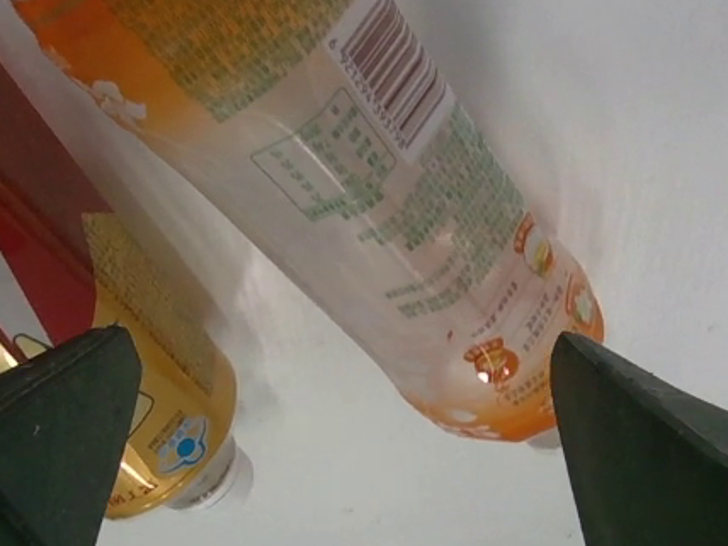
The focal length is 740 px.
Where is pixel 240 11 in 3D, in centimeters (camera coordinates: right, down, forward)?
(-2.1, -4.4, 12.3)

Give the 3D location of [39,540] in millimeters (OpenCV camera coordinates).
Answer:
(-47, 39, 108)

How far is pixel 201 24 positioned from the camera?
0.401ft

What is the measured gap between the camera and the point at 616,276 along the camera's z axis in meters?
0.26

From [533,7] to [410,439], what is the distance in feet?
0.61

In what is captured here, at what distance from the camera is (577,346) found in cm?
13.2

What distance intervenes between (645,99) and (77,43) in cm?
15.8

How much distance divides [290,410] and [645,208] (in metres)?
0.15

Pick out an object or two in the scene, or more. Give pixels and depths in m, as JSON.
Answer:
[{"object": "orange bottle", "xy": [313, 118], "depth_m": 0.138}]

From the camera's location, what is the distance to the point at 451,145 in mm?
161

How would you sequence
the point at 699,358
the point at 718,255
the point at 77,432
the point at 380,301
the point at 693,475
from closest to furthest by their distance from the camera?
the point at 693,475, the point at 77,432, the point at 380,301, the point at 718,255, the point at 699,358

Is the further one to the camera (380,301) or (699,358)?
(699,358)

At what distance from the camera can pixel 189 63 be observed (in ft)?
0.41

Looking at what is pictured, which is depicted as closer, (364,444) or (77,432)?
(77,432)

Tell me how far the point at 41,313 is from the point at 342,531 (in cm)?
22.9

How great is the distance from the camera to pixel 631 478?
103 mm

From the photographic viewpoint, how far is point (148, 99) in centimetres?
13.2

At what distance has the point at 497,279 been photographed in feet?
0.58
